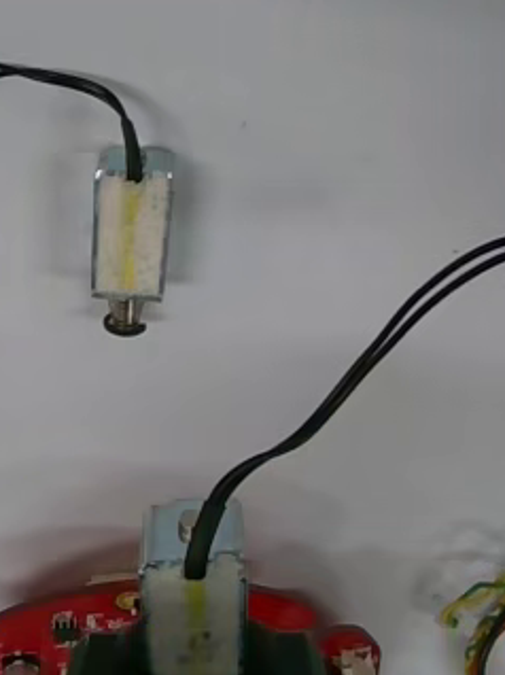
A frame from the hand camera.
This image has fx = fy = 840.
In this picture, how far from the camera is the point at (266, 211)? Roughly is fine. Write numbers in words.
thirteen centimetres
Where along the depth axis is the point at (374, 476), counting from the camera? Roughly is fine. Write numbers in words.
sixteen centimetres
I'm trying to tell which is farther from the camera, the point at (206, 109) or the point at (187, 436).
the point at (187, 436)
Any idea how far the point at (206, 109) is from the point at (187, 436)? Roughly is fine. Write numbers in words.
six centimetres
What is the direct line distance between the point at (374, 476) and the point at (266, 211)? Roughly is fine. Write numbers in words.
six centimetres
